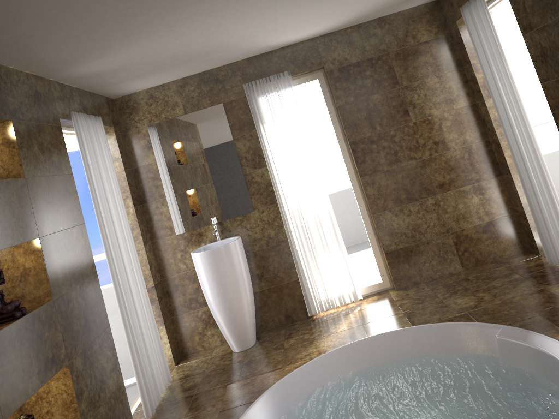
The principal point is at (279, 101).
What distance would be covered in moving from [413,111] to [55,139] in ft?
10.2

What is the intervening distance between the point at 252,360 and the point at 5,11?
123 inches

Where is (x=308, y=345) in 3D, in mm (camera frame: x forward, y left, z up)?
(3720, -230, -1925)

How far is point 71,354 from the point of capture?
2.70m

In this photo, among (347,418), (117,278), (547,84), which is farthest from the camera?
(117,278)

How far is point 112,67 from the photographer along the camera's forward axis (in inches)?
142

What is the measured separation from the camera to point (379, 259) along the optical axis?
4.46 metres

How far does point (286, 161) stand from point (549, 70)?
2.33 meters

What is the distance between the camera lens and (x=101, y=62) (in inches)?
135

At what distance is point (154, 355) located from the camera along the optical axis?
364 cm

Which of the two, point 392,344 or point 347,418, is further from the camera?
point 392,344

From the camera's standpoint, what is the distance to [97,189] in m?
3.58

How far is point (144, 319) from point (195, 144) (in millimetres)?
1571

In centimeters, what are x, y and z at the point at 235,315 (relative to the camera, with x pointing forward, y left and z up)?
(397, 37, -180)

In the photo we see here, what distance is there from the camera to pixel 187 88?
462 cm

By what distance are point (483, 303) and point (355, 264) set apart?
242 cm

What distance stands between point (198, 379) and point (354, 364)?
4.77 ft

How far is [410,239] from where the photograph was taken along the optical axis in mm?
4370

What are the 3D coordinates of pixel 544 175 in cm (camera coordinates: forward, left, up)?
(354, -199, -56)

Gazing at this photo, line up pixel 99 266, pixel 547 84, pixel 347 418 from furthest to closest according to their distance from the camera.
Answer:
pixel 99 266, pixel 547 84, pixel 347 418

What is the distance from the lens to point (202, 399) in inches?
131

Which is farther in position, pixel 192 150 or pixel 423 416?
pixel 192 150

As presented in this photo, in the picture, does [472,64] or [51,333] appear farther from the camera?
[472,64]
